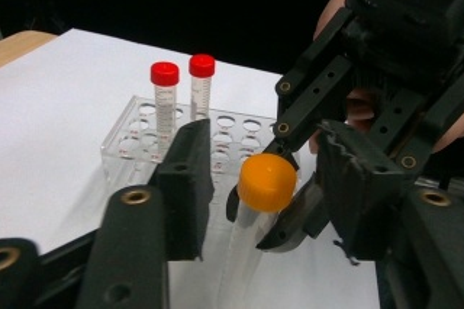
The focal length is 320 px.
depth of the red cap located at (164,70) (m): 0.231
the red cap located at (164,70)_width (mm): 19
